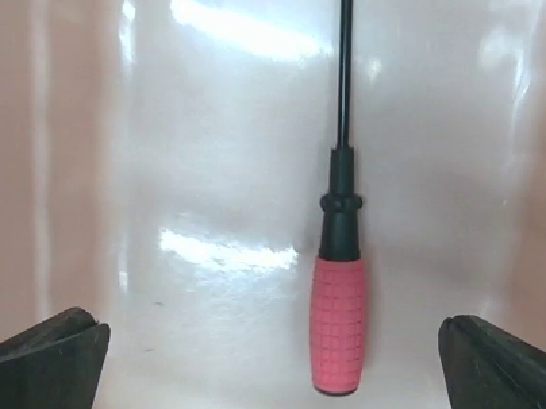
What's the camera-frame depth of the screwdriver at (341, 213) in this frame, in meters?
0.23 m
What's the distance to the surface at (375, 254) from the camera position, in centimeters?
24 cm
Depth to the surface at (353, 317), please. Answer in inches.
9 in
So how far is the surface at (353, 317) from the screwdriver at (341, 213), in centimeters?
4 cm
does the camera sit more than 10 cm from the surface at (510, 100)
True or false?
True
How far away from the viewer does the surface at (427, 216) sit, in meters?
0.23 m
